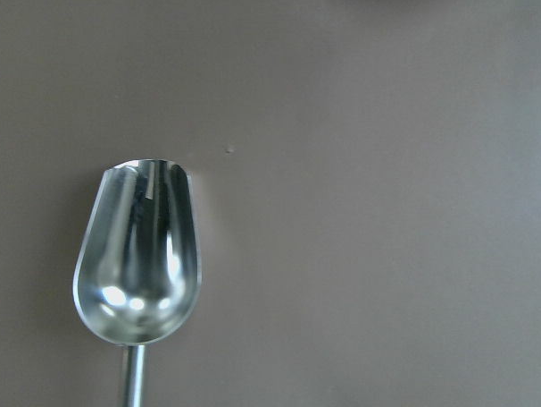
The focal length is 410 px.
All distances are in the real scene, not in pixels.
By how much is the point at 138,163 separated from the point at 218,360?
0.600 ft

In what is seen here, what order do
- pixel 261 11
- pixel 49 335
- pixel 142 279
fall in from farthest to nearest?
pixel 49 335 → pixel 261 11 → pixel 142 279

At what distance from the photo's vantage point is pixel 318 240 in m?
0.356

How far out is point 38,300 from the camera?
1.186 feet

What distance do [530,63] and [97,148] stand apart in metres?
0.372

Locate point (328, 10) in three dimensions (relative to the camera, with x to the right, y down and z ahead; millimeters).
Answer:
(48, -160, 340)

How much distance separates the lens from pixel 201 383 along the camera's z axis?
1.204 feet

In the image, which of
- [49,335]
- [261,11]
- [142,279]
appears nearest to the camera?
[142,279]

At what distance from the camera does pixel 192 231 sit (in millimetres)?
328

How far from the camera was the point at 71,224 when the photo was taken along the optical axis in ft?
1.169

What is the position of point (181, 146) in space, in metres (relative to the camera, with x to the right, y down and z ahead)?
(-0.075, -0.049, 0.351)

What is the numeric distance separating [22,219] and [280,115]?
0.238 meters

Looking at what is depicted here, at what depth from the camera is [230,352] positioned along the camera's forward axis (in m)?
0.365

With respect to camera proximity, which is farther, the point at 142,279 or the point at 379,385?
the point at 379,385

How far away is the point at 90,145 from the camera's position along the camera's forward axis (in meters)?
0.351

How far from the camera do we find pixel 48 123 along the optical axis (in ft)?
1.147

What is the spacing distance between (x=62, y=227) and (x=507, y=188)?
383 millimetres

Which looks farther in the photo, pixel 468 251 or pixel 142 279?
pixel 468 251

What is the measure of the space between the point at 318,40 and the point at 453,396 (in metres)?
0.331

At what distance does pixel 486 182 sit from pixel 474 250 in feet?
0.195

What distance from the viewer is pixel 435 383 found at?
36.6 centimetres

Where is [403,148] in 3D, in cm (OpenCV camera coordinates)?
(11.2, -4.7, 34.9)
